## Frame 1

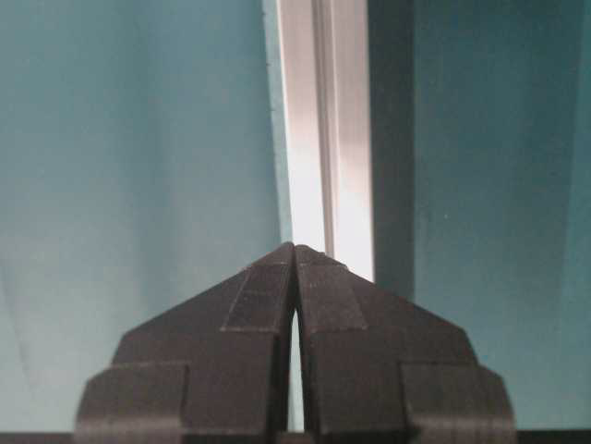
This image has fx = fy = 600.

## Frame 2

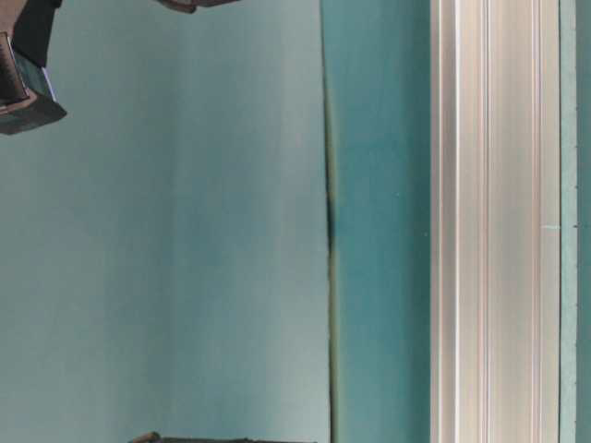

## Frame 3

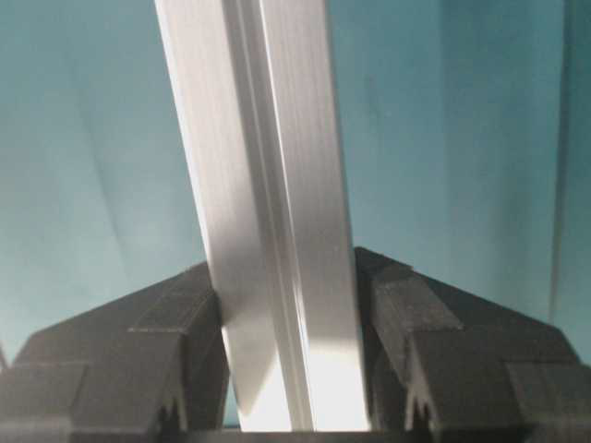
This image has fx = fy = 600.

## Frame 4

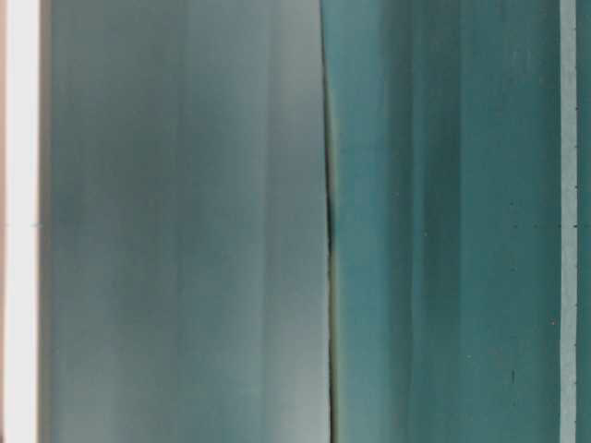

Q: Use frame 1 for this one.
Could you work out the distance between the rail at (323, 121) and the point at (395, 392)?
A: 13.9 centimeters
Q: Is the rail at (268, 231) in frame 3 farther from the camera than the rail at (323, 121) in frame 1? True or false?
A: false
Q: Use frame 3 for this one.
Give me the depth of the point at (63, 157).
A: 43.3 centimeters
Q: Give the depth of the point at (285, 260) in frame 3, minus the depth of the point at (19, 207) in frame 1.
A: -14.8 centimeters
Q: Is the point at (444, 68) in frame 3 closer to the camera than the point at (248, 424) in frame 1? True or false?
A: false
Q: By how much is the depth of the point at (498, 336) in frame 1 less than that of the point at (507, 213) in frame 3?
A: 15.4 centimeters
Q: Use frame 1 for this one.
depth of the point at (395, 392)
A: 7.8 centimeters
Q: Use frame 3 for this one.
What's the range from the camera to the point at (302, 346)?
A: 12.6 centimeters
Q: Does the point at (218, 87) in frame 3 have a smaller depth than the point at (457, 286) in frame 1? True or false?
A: true
